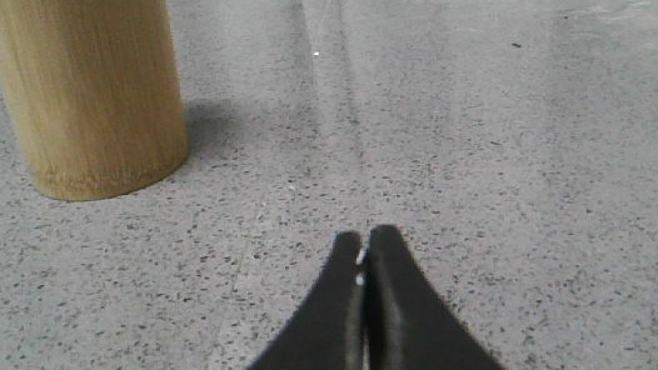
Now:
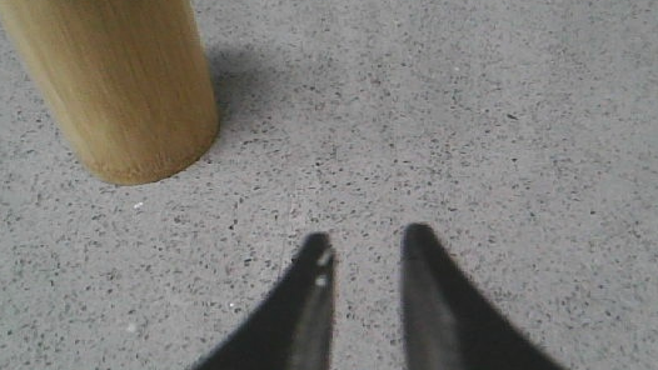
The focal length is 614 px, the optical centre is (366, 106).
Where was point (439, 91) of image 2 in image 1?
[419, 127]
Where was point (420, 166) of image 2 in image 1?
[400, 180]
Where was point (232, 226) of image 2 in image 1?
[190, 230]
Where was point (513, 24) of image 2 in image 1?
[491, 81]
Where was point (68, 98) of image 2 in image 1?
[29, 78]
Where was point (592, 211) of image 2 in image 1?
[588, 210]
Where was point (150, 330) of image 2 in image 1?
[81, 319]
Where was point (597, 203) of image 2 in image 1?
[592, 204]
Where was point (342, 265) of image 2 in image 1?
[312, 259]
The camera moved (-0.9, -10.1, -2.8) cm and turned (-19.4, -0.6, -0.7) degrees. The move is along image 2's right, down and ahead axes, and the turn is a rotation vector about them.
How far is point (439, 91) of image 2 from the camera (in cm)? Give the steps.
Match in image 1: (419, 127)
Lens distortion: small
Corrected for the turn = (419, 127) rotated by (19.4, 0.6, 0.7) degrees = (429, -86)
Disparity in y = -86 - 91 = -177 px
Pixels from centre = -86 - 106 = -192 px
Depth = (focal length × move down - pixels from centre × move ahead) / disparity = (614 × (-10.1) - (-192) × (-2.8)) / (-177) = (-6201.4 - 537.6) / (-177) = -6739 / (-177) = 38.1 cm
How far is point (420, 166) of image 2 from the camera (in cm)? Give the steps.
Match in image 1: (400, 180)
Lens distortion: small
Corrected for the turn = (400, 180) rotated by (19.4, 0.6, 0.7) degrees = (408, -30)
Disparity in y = -30 - 166 = -196 px
Pixels from centre = -30 - 106 = -136 px
Depth = (focal length × move down - pixels from centre × move ahead) / disparity = (614 × (-10.1) - (-136) × (-2.8)) / (-196) = (-6201.4 - 380.8) / (-196) = -6582.2 / (-196) = 33.6 cm
